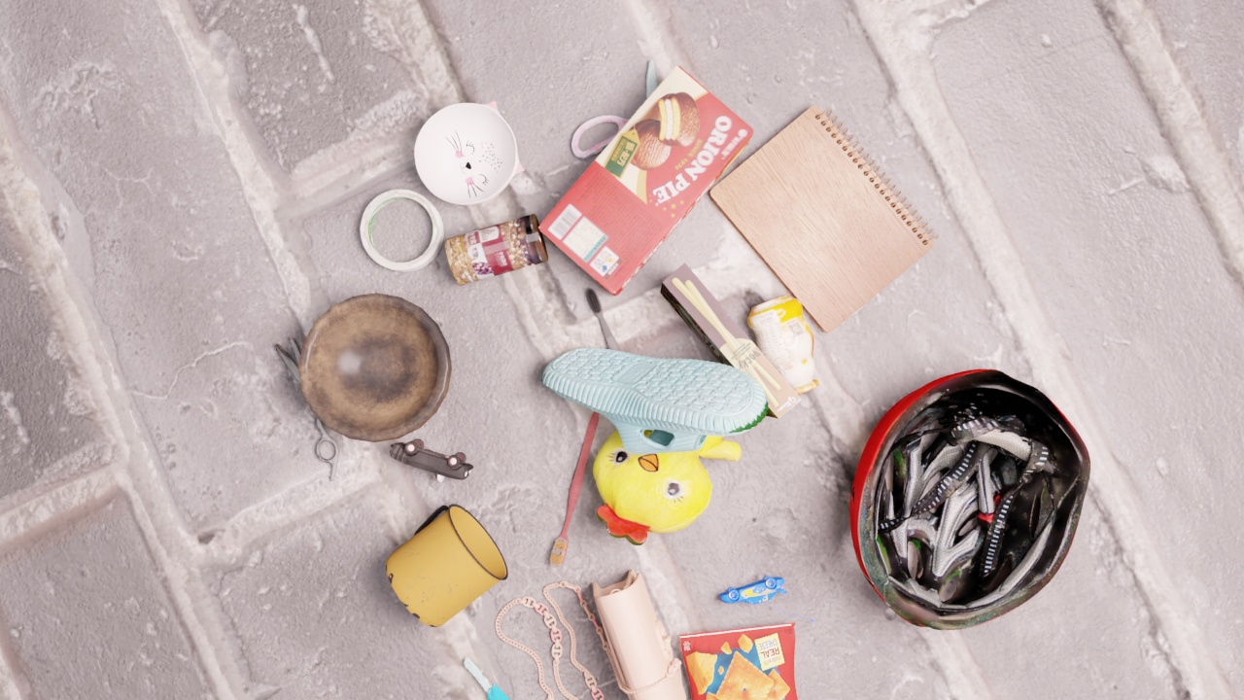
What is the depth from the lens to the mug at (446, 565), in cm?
98.0
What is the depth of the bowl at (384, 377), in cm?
99.1
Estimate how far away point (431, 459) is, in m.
0.99
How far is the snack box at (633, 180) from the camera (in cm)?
98.7
